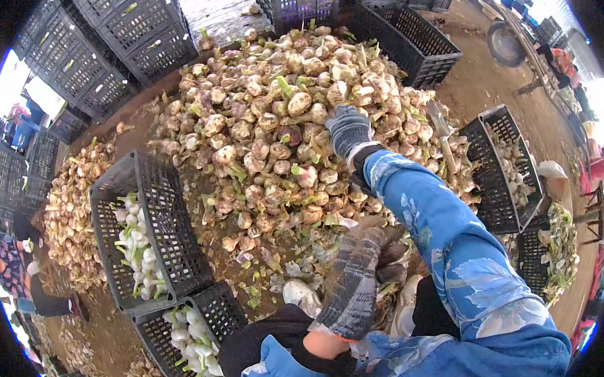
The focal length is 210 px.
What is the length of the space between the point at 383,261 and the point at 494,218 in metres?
0.805

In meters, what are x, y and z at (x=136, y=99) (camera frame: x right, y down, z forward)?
(-0.838, -0.447, 0.743)

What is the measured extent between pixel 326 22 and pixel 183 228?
1.042m

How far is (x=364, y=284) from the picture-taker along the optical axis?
0.563ft

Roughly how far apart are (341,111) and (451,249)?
335 millimetres

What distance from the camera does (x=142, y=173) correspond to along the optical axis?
46.7 centimetres

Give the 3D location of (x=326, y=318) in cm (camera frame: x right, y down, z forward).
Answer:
(2.3, 12.5, 17.3)

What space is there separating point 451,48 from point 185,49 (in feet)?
3.781

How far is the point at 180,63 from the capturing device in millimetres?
683

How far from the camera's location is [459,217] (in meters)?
0.177

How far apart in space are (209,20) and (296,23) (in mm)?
582

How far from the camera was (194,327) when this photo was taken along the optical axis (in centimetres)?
48.3

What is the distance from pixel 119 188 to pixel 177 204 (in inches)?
9.89

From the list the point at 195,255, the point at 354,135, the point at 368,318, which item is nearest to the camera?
the point at 368,318

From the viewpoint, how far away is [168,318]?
0.498 meters

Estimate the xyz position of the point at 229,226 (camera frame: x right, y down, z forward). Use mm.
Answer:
(-236, 122, 648)

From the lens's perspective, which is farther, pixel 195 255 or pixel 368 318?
pixel 195 255

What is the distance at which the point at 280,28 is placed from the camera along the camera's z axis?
680 mm

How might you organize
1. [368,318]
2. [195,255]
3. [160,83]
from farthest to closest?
[160,83], [195,255], [368,318]

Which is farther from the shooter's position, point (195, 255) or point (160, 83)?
point (160, 83)

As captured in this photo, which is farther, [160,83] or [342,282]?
[160,83]

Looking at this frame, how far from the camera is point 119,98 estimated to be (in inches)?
26.55

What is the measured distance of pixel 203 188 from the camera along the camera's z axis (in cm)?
66.3
